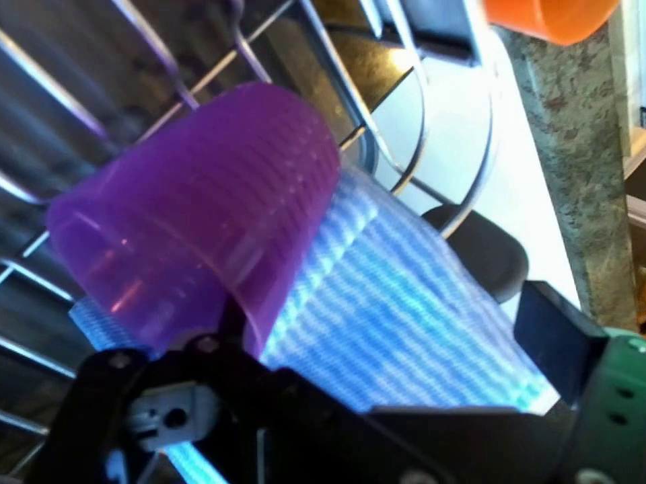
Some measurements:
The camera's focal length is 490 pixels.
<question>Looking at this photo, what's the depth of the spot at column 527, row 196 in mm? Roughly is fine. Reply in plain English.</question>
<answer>It's roughly 475 mm from the lens.</answer>
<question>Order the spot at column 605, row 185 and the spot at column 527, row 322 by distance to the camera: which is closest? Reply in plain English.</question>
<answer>The spot at column 527, row 322 is the nearer one.</answer>
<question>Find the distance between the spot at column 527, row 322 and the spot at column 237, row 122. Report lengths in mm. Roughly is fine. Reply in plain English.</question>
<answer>About 113 mm.</answer>
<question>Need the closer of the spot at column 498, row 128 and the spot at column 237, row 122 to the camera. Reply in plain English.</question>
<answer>The spot at column 237, row 122, I think.</answer>
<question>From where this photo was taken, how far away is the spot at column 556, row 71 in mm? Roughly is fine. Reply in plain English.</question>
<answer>Roughly 398 mm.</answer>
